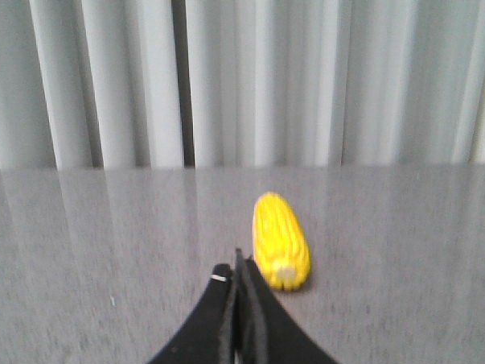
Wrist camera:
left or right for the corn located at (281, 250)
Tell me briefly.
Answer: Pretty sure it's right.
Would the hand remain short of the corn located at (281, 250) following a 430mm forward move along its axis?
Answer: nope
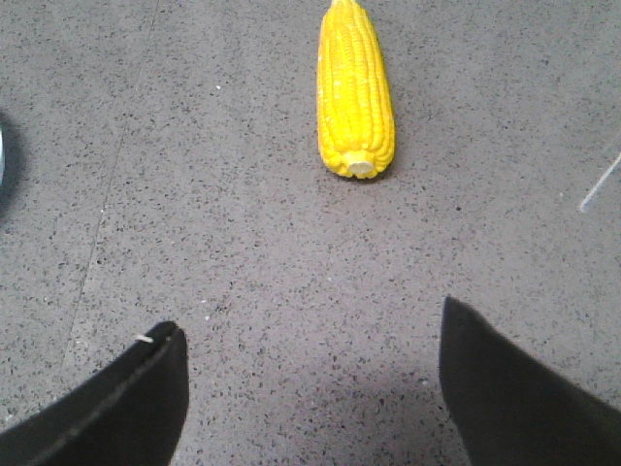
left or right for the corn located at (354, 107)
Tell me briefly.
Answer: Pretty sure it's right.
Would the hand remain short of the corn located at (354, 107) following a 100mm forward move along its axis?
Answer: yep
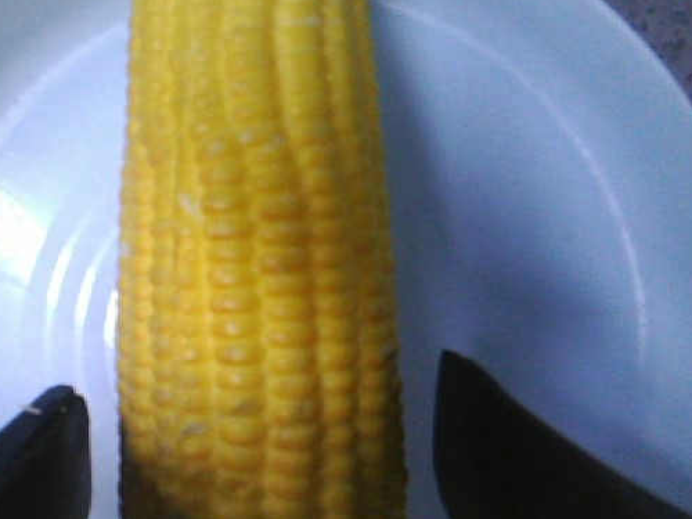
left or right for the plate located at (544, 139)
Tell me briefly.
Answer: Pretty sure it's right.
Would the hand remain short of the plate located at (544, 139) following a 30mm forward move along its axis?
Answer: yep
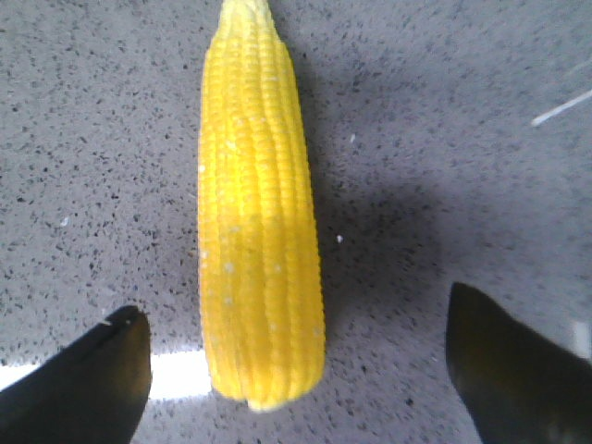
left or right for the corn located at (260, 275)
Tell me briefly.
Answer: Pretty sure it's left.
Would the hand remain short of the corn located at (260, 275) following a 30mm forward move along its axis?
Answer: yep
